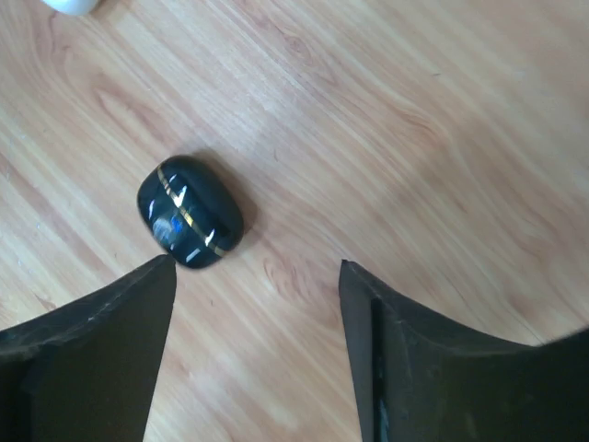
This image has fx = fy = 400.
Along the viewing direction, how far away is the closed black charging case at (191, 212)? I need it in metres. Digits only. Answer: 0.176
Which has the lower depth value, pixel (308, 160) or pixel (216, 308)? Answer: pixel (308, 160)
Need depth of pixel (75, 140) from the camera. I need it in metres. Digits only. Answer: 0.215
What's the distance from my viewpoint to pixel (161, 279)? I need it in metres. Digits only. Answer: 0.128
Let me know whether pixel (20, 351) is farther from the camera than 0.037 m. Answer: Yep
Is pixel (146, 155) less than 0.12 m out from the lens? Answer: Nope
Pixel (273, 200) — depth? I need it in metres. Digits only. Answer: 0.187
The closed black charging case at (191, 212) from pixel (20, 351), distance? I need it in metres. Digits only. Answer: 0.117
